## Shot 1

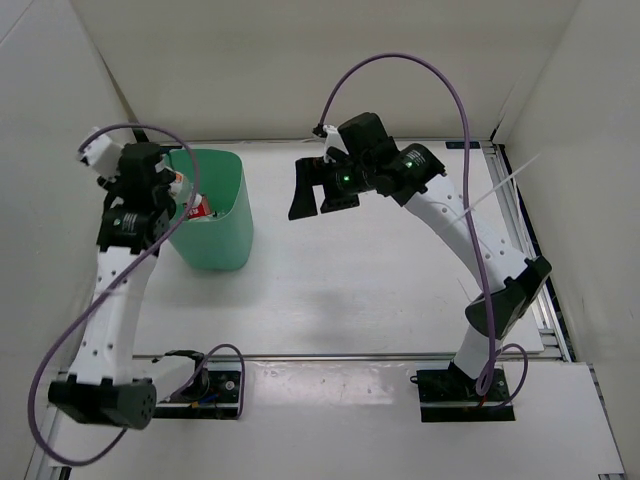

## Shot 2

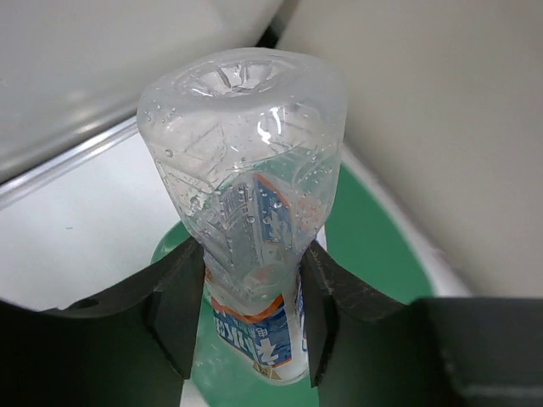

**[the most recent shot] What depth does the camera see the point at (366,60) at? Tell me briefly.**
About 0.546 m from the camera.

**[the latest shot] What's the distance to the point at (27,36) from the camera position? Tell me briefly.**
Close to 0.294 m.

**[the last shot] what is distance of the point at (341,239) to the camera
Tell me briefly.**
0.330 m, roughly.

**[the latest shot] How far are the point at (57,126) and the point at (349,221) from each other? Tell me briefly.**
Estimated: 0.387 m.

